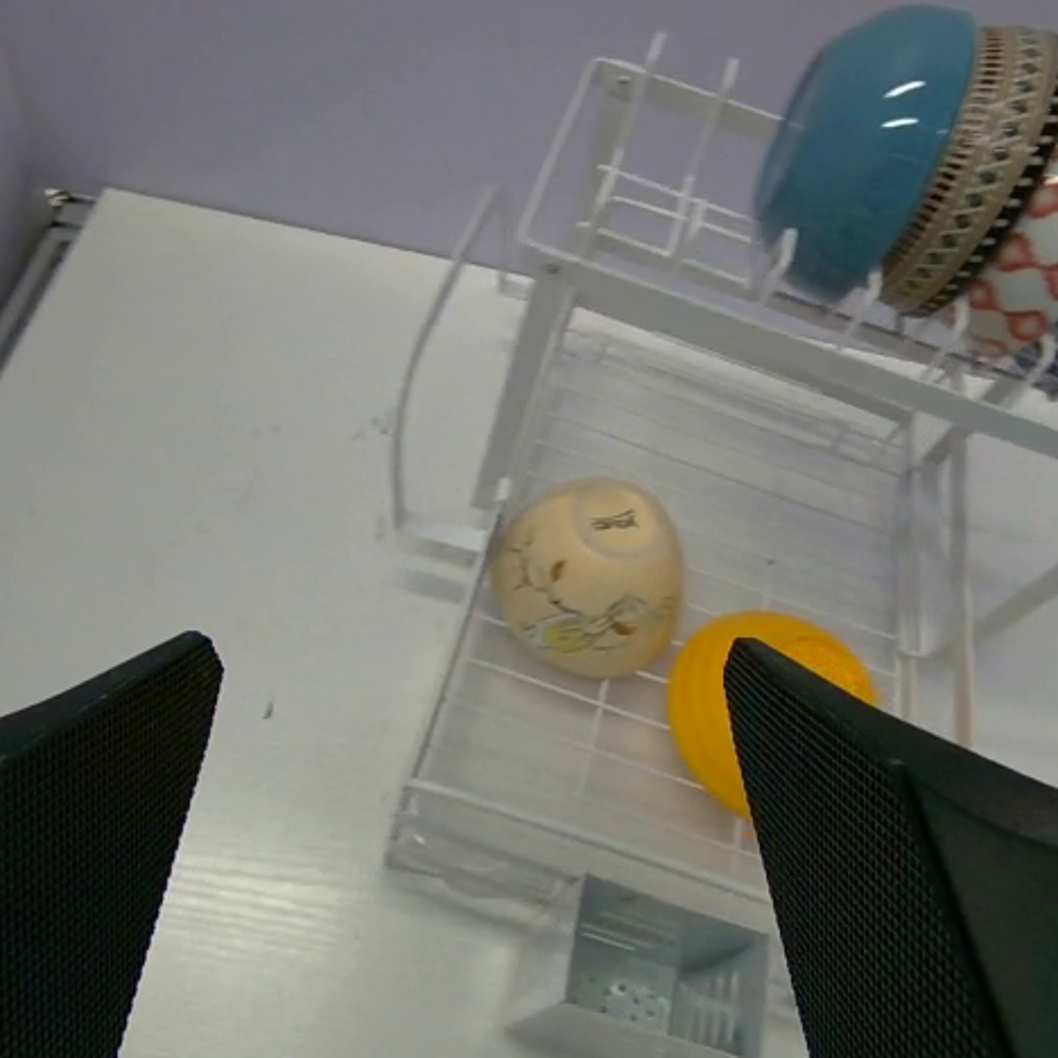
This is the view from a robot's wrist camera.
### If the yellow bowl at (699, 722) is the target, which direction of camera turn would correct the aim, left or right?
Right.

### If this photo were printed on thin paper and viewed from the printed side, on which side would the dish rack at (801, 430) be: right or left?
Right.

